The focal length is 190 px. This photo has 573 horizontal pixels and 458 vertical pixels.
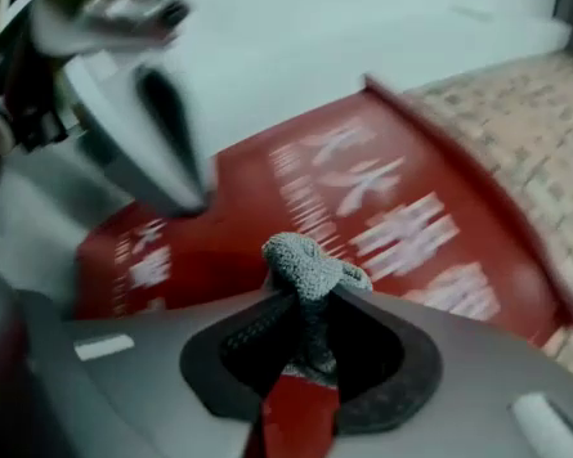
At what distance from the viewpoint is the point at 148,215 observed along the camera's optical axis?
0.24 metres

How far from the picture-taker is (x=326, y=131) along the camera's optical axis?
0.640 ft

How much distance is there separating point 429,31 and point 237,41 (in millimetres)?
584

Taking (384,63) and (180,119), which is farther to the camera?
(384,63)

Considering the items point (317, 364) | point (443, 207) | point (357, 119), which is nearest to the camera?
point (317, 364)

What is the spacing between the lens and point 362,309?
0.260 ft

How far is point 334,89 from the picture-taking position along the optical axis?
421 millimetres

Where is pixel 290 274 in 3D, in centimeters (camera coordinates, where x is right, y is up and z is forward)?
(0.2, -2.5, 10.8)

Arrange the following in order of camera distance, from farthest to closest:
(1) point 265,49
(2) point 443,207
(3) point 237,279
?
(1) point 265,49
(3) point 237,279
(2) point 443,207

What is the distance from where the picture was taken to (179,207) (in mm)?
105

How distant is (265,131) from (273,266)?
18.6 cm

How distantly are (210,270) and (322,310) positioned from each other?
115 millimetres

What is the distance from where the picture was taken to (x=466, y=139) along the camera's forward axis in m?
0.31

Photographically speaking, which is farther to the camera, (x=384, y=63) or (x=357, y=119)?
(x=384, y=63)

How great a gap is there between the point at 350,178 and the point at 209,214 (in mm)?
149

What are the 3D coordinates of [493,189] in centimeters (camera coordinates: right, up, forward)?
(16.5, 2.3, 10.2)

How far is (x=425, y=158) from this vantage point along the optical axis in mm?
143

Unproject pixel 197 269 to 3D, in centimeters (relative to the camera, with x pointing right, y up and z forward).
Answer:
(-8.4, -4.0, 18.4)

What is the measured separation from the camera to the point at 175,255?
0.20 m

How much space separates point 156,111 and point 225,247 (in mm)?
123

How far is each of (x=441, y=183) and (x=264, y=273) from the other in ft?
0.55

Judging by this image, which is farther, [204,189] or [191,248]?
[191,248]

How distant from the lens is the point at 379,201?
0.481 ft
